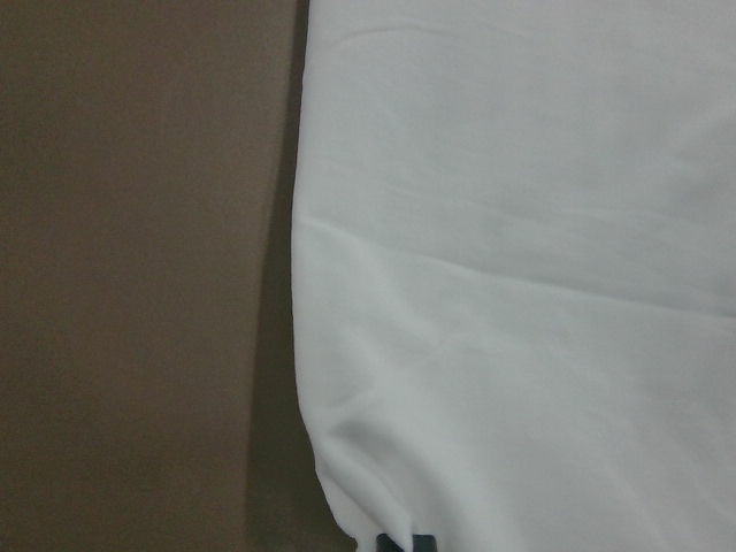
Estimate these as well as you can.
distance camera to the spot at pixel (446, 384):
20.0 cm
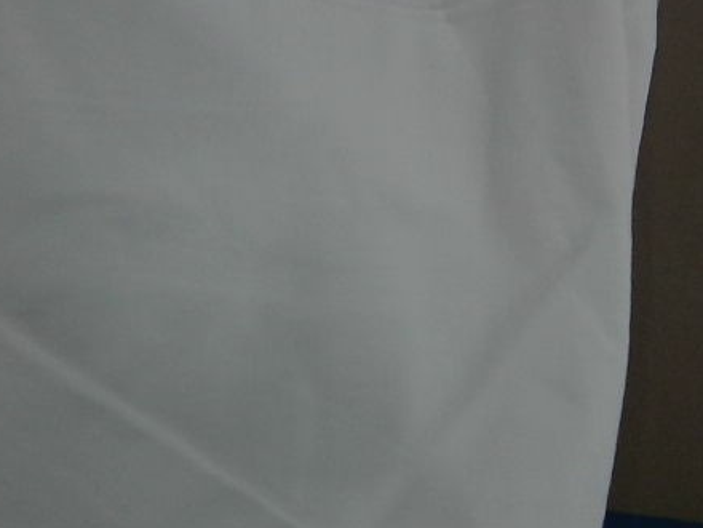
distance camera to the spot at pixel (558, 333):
19.8 cm
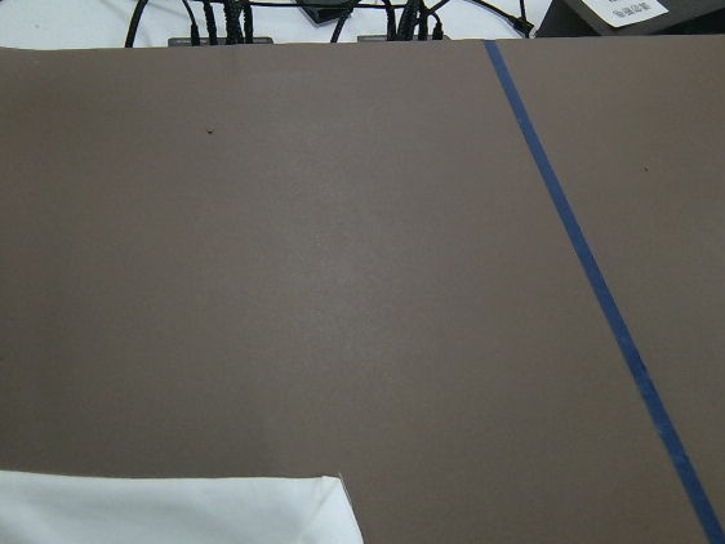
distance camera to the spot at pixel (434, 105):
41.7 cm
